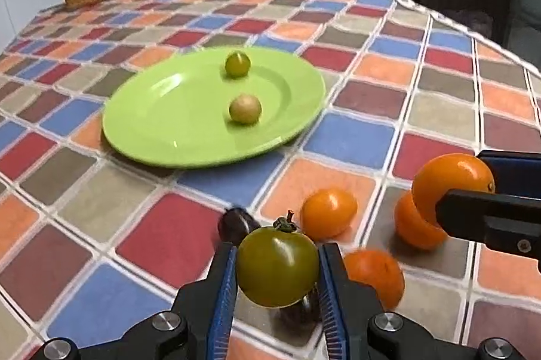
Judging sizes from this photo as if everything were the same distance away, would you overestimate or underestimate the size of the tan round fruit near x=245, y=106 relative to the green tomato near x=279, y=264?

Underestimate.

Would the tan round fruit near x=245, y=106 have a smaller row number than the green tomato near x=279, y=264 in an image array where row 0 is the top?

Yes.

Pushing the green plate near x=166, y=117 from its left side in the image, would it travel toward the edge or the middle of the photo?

The middle.

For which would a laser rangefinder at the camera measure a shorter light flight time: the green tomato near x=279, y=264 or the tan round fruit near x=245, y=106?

The green tomato.

